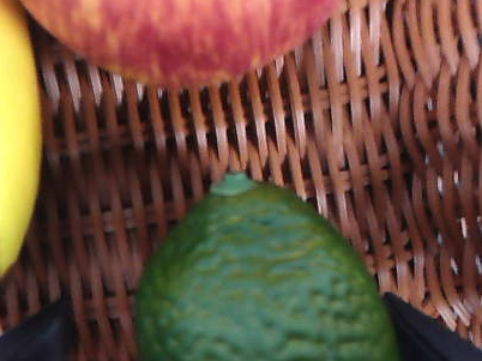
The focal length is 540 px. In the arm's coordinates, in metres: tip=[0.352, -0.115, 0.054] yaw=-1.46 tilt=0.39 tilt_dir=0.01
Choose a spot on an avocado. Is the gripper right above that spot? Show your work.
Avocado: at (266, 337)
Going straight down, the gripper lands at: (231, 311)
Gap right in the picture ≈ 0.004 m
Gap up in the picture ≈ 0.002 m
Picture right, in the arm's axes = (cos(yaw), sin(yaw)) = (cos(-1.46), sin(-1.46)) = (0.111, -0.994)
Picture up, in the arm's axes = (-sin(yaw), cos(yaw)) = (0.994, 0.111)
Move = gap right × picture right + gap up × picture up = 0.004 × (0.111, -0.994) + 0.002 × (0.994, 0.111) = (0.002, -0.004) m
New position = tip + move = (0.352, -0.115) + (0.002, -0.004) = (0.354, -0.119) m
Distance to move = √(0.002² + (-0.004)²) = 0.004 m
Lined up (within 0.02 m)? 0.004 < 0.02, so yes
